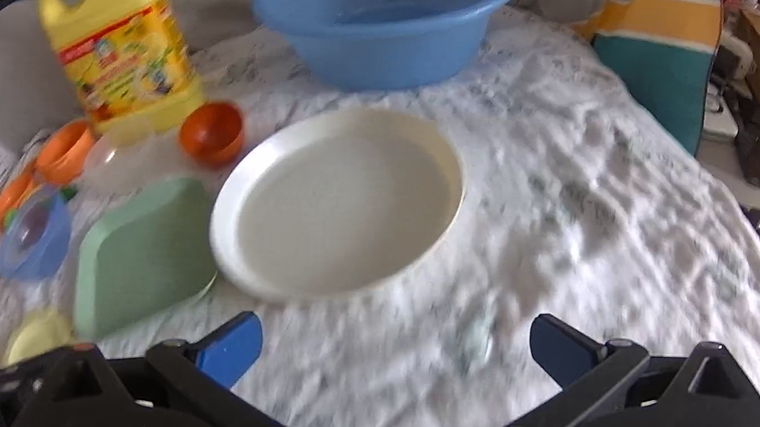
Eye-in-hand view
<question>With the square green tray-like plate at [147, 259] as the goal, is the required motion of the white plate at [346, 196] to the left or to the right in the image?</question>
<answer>left</answer>
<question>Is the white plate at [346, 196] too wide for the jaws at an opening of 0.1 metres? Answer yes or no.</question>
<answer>yes</answer>
